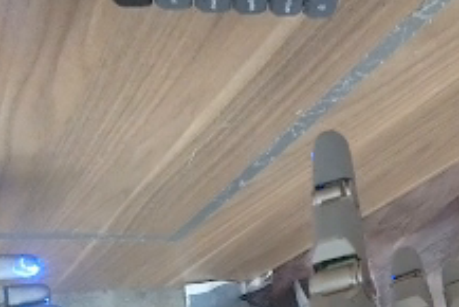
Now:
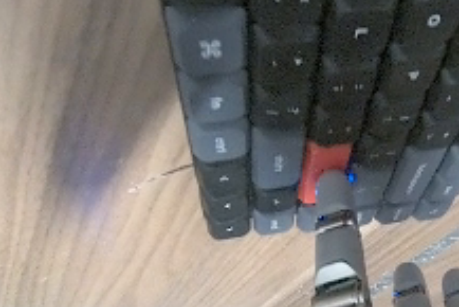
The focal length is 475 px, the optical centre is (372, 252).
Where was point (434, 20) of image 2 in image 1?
out of view
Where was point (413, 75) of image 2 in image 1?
out of view
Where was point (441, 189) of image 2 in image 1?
out of view
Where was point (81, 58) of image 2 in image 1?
out of view
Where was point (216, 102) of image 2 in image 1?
out of view
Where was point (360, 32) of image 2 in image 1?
out of view
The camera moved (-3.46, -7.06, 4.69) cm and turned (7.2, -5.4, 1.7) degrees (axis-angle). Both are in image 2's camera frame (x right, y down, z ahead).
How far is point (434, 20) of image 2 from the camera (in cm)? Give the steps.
Match in image 1: out of view, so can't triangulate
Depth by eye ≈ 12.2 cm
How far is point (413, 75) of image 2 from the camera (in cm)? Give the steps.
Match in image 1: out of view, so can't triangulate
Depth by eye ≈ 13.8 cm
